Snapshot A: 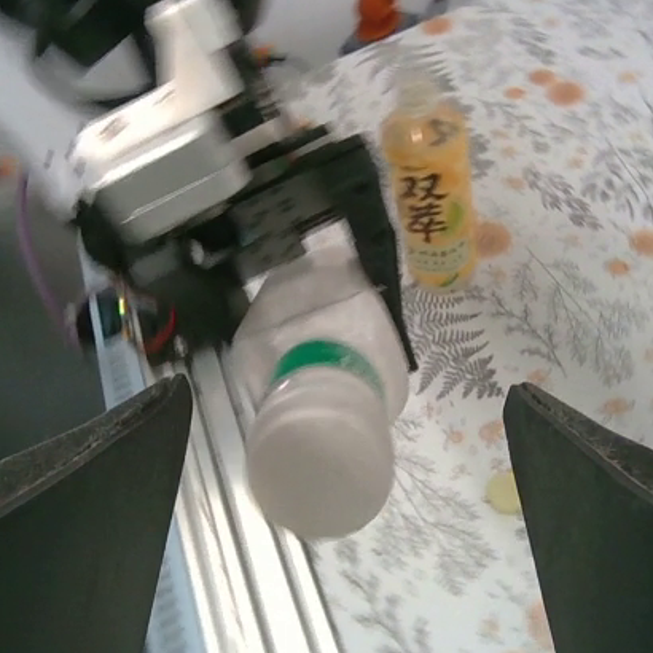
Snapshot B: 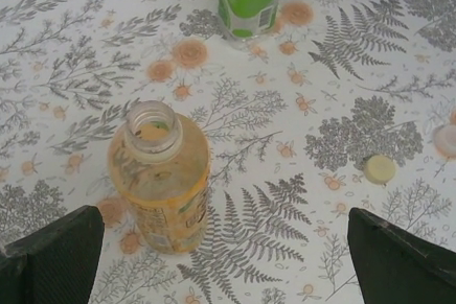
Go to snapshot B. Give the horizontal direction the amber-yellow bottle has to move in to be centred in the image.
right

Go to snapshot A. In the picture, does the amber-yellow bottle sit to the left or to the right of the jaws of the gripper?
right

